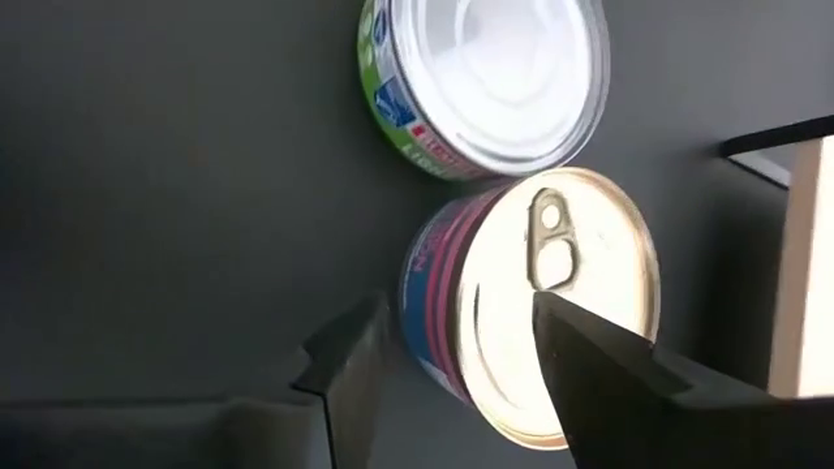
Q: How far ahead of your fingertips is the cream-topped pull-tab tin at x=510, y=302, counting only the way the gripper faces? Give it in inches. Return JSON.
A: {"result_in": 0.2}
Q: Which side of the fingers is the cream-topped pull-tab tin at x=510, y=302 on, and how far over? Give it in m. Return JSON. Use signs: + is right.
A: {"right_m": 0.014}
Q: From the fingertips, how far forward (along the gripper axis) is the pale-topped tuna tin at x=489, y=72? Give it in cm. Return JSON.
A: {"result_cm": 3.7}
